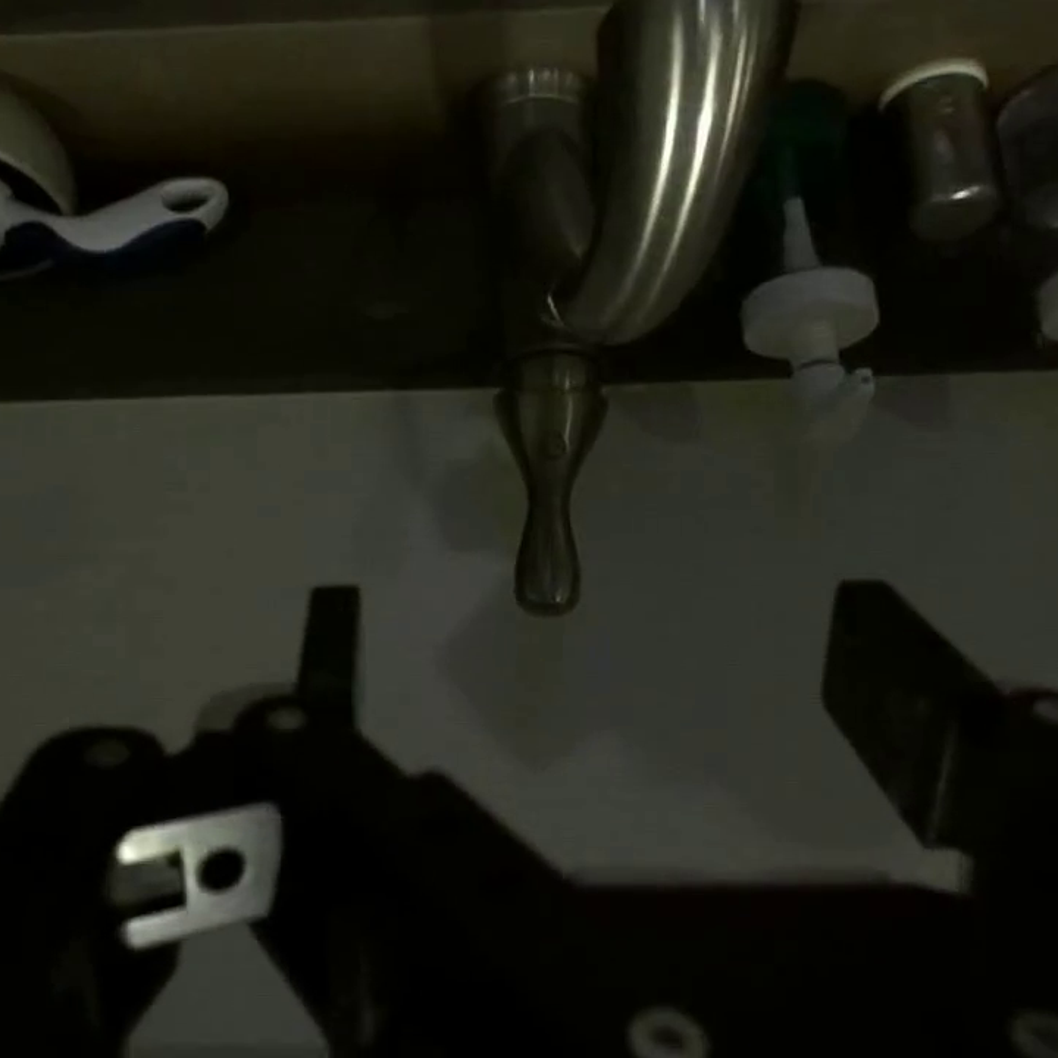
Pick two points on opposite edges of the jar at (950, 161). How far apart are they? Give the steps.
Real size ≈ 8.4 cm
Edges: (925, 63), (969, 234)
Apparent size = √((969 - 925)² + (234 - 63)²) = 177 px
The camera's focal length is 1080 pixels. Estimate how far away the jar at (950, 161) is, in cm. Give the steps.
Depth = focal length × real size / apparent size = 1080 × 8.4 / 177 = 51.3 cm
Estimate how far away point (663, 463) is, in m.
0.57
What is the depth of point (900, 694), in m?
0.14
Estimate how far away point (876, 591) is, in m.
0.16
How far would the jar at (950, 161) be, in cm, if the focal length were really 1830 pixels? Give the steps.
Depth = focal length × real size / apparent size = 1830 × 8.4 / 177 = 86.8 cm
